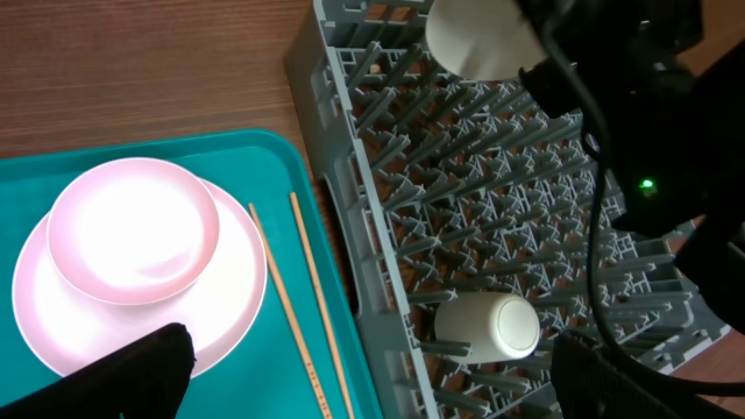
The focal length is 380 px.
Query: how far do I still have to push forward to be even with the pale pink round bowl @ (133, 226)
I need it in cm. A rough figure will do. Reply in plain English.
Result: To be level with the pale pink round bowl @ (133, 226), the gripper must still advance 22 cm.
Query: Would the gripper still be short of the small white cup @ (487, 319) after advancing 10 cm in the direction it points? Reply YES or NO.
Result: YES
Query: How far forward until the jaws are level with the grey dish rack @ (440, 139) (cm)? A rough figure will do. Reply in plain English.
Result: The grey dish rack @ (440, 139) lies ahead of the gripper tips, along the gripper axis, by 38 cm.
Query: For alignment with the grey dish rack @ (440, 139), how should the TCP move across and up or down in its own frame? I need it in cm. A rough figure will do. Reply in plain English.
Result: The in-plane displacement from the gripper axis to the grey dish rack @ (440, 139) amounts to 8 cm to the right and 5 cm down.
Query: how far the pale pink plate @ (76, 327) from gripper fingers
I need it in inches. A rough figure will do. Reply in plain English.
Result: The distance from the fingertips to the pale pink plate @ (76, 327) is 13 in.
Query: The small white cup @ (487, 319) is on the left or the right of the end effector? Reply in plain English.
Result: The small white cup @ (487, 319) lies to the gripper's right.
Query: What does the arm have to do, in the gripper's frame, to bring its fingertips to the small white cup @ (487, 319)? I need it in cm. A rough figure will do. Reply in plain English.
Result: Using the gripper's own axes, the move from the fingertips to the small white cup @ (487, 319) is 10 cm to the right, 17 cm down and 19 cm forward.
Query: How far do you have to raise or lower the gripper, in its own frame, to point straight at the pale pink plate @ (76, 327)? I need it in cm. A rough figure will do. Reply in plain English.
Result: For the arm to point straight at the pale pink plate @ (76, 327), its up/down shift in the end effector's frame is 15 cm down.
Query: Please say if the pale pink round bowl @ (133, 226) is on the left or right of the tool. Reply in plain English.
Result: To center on the pale pink round bowl @ (133, 226), the arm must translate left.
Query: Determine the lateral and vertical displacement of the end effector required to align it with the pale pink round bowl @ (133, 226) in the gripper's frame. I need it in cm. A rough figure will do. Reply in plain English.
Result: The alignment correction needed for the pale pink round bowl @ (133, 226) in the tool frame is 21 cm to the left and 9 cm down.
